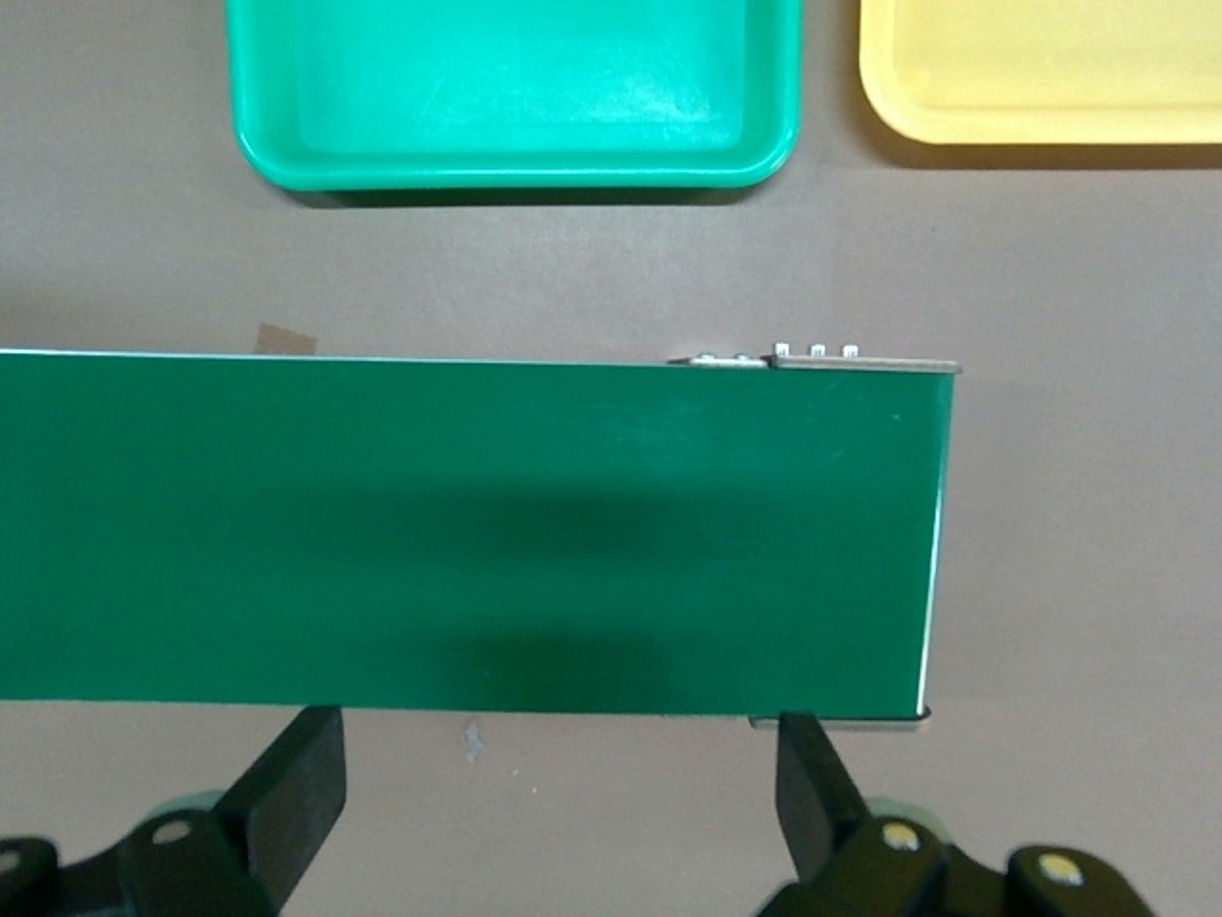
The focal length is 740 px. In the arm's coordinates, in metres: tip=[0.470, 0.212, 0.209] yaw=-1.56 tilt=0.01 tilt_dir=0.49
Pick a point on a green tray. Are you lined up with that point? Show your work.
Green tray: pixel (367, 94)
Spot straight below the gripper: (588, 569)
Gap right in the picture: about -0.104 m
Gap up in the picture: about 0.214 m
Picture right, in the arm's axes = (cos(yaw), sin(yaw)) = (cos(-1.56), sin(-1.56)) = (0.011, -1.000)
Picture up, in the arm's axes = (-sin(yaw), cos(yaw)) = (1.000, 0.011)
Move = gap right * picture right + gap up * picture up = -0.104 * (0.011, -1.000) + 0.214 * (1.000, 0.011) = (0.213, 0.106) m
Target = tip + move = (0.470, 0.212) + (0.213, 0.106) = (0.683, 0.318) m
Length of the move = sqrt(0.213^2 + 0.106^2) = 0.238 m
Lined up (within 0.02 m)? 0.238 >= 0.02, so no
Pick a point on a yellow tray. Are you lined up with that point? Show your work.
Yellow tray: pixel (957, 71)
Spot straight below the gripper: (588, 569)
Gap right in the picture: about 0.175 m
Gap up in the picture: about 0.221 m
Picture right, in the arm's axes = (cos(yaw), sin(yaw)) = (cos(-1.56), sin(-1.56)) = (0.011, -1.000)
Picture up, in the arm's axes = (-sin(yaw), cos(yaw)) = (1.000, 0.011)
Move = gap right * picture right + gap up * picture up = 0.175 * (0.011, -1.000) + 0.221 * (1.000, 0.011) = (0.223, -0.173) m
Target = tip + move = (0.470, 0.212) + (0.223, -0.173) = (0.693, 0.039) m
Length of the move = sqrt(0.223^2 + (-0.173)^2) = 0.282 m
Lined up (within 0.02 m)? 0.282 >= 0.02, so no
